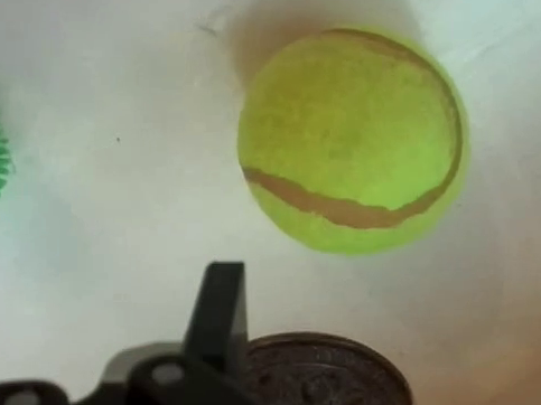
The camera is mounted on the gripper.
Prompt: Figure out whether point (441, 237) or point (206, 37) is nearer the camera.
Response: Point (206, 37).

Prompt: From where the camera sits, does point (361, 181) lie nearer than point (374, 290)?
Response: Yes.

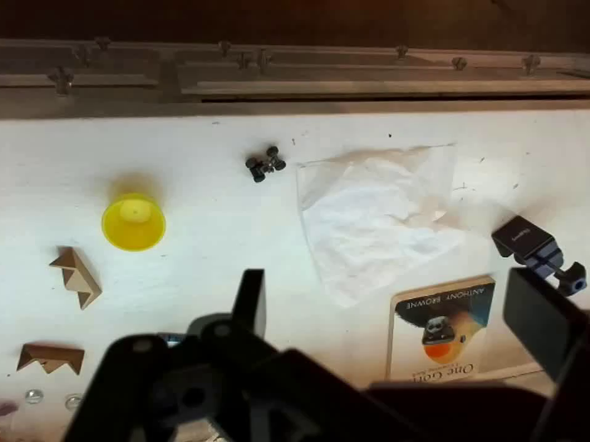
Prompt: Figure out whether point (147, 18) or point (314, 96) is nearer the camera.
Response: Point (314, 96).

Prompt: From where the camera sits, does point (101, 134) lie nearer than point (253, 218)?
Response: Yes.

